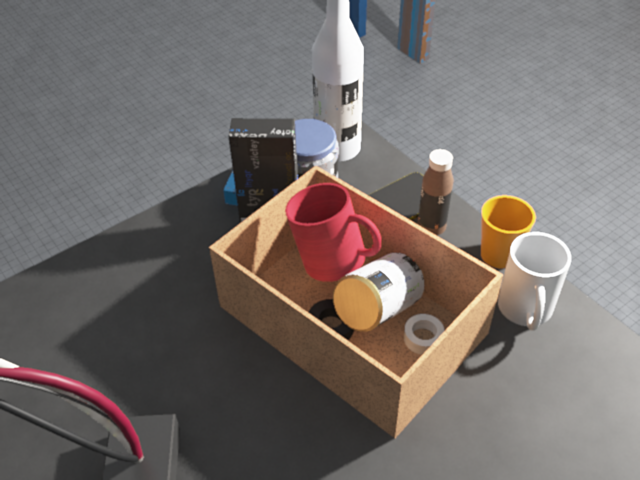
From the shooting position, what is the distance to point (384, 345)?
97.3cm

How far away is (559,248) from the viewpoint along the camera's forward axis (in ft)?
3.151

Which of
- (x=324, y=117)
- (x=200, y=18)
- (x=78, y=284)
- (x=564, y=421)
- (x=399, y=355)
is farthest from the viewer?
(x=200, y=18)

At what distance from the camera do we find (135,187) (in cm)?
251.5

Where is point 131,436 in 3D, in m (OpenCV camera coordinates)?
(-0.199, 0.208, 0.793)

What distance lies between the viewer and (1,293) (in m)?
1.045

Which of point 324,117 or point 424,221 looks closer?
point 424,221

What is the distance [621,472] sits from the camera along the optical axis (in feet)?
2.805

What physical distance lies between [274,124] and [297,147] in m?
0.082

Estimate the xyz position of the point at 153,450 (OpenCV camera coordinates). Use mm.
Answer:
(-186, 235, 839)

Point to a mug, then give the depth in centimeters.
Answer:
(533, 286), 93.5 centimeters

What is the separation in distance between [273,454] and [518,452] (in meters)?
0.285

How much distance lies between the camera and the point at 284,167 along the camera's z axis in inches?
39.87

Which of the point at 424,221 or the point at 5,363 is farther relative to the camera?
the point at 424,221

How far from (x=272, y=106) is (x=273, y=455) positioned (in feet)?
6.793

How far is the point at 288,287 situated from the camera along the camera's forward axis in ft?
3.414

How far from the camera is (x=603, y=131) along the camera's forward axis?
2.676 metres

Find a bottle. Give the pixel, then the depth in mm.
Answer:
[436,193], 1043 mm

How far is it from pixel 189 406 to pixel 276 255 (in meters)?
0.251
